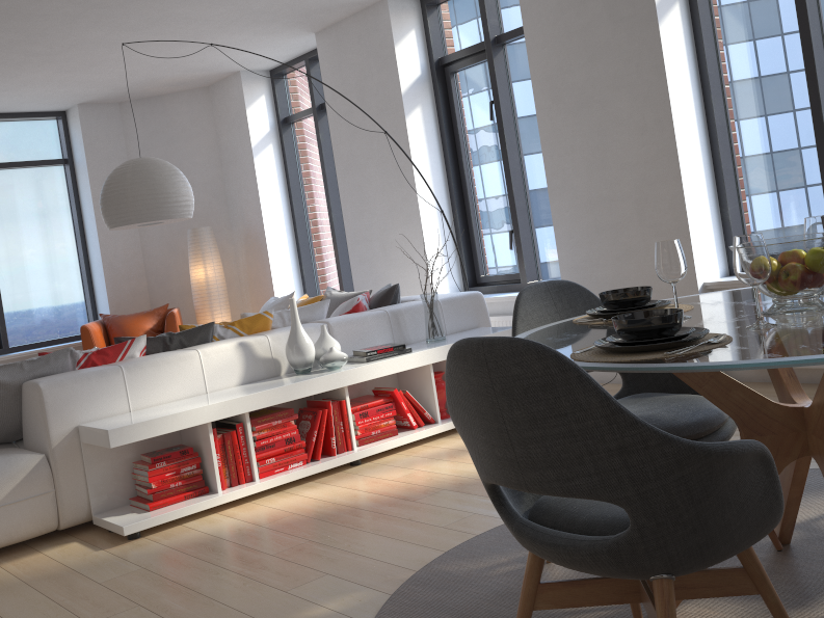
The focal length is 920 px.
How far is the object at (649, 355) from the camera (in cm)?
213.0
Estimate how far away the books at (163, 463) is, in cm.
431.2
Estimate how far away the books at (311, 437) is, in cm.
470.2
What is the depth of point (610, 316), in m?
2.83
